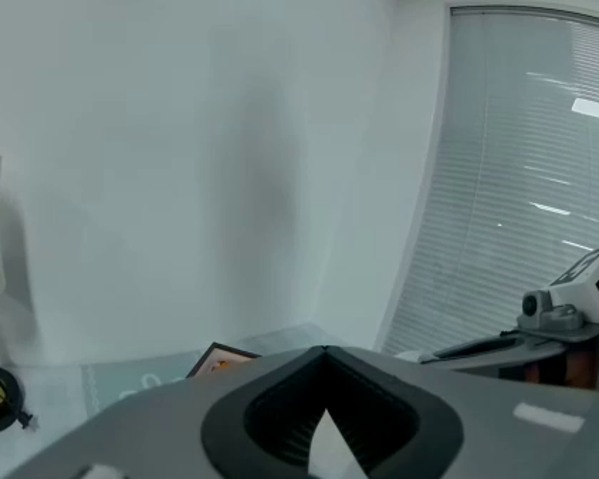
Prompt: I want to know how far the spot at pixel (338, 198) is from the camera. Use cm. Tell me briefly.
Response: The spot at pixel (338, 198) sits 78.9 cm from the camera.

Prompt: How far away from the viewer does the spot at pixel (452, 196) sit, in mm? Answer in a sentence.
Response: Relative to the camera, the spot at pixel (452, 196) sits at a depth of 585 mm.

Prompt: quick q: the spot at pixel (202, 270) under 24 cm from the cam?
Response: No.

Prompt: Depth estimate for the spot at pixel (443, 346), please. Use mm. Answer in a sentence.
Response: From the viewpoint of this photo, the spot at pixel (443, 346) is 536 mm away.

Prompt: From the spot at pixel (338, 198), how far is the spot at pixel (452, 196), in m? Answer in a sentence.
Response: The estimated distance from the spot at pixel (452, 196) to the spot at pixel (338, 198) is 0.402 m.

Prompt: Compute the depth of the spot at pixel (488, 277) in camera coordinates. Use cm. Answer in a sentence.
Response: The range from the camera to the spot at pixel (488, 277) is 48.3 cm.

